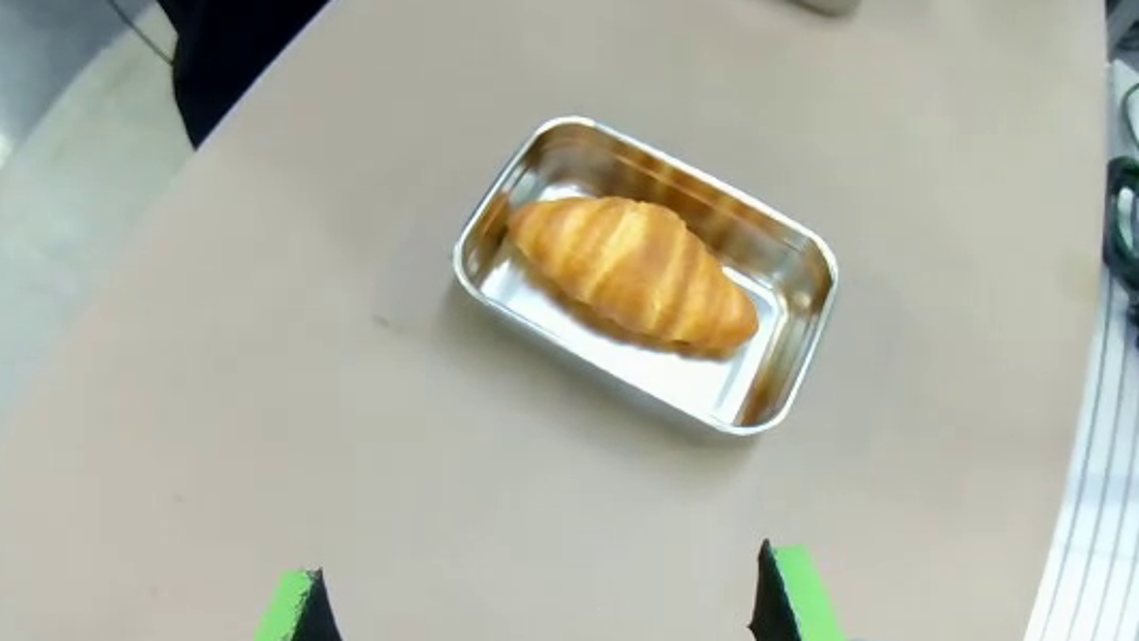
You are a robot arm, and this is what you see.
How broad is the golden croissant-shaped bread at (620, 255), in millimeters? 70 mm
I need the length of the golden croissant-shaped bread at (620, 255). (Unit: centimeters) 12.8 cm
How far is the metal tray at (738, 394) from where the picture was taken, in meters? 0.421 m
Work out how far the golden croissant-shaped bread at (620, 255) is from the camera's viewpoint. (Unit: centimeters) 40.4 cm
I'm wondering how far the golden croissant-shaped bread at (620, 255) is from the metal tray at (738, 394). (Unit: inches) 4.0 in
